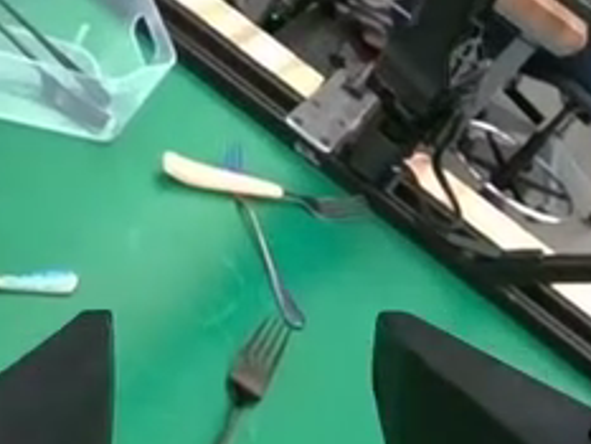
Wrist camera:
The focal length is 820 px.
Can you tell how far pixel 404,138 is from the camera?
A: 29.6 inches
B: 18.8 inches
A
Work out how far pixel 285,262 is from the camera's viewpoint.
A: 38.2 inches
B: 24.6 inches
B
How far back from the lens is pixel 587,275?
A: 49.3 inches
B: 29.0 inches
B
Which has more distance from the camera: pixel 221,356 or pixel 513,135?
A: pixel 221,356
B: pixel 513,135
B
